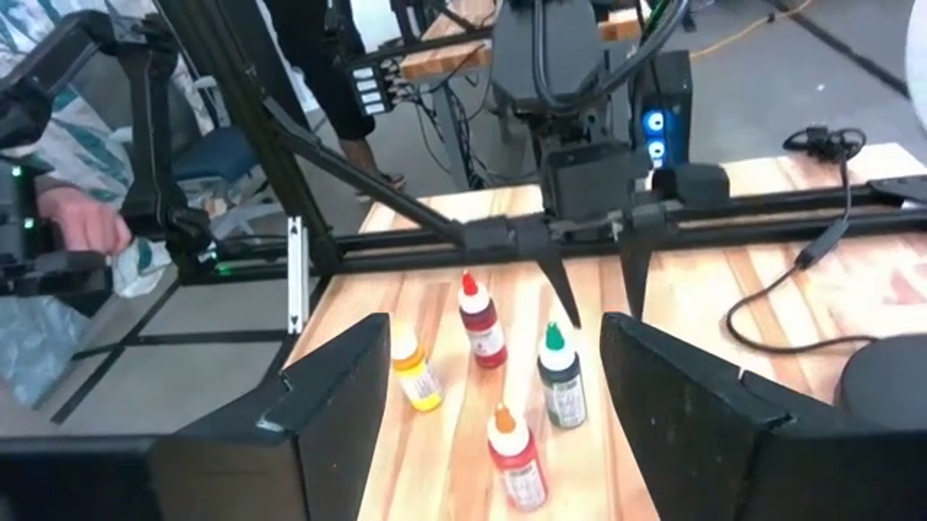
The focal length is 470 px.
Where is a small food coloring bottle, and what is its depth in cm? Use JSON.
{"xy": [513, 447], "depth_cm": 32.5}
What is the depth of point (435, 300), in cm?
59.8
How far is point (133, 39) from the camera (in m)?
0.61
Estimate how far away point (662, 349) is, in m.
0.08
